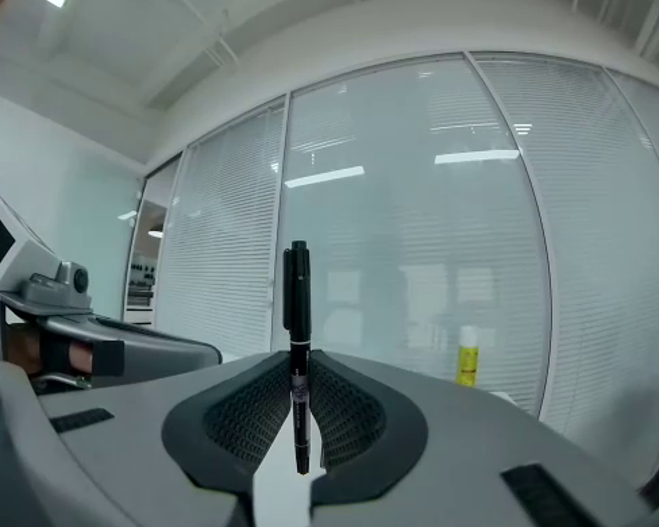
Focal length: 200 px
The surface at (x=417, y=179) nearer to the lens than the black marker seen at (x=299, y=337)? Answer in JSON.
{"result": false}
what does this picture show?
a gripper with dark textured fingers holds a black pen upright in a room with glass panels and blinds.
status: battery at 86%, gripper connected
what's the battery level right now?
86%
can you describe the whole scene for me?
a grey gripper is holding a black pen or marker upright between its two dark fingers. behind it is a wall of tall glass panels with white blinds and light reflections, and a yellow tube or bottle with a white top stands off to the right. part of another grey device and what looks like someone's hand can be seen on the left.
Tell me the distance from the viewpoint to the surface at (x=199, y=295). Use cm. No need to be exact. Answer in JSON.
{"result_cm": 105}
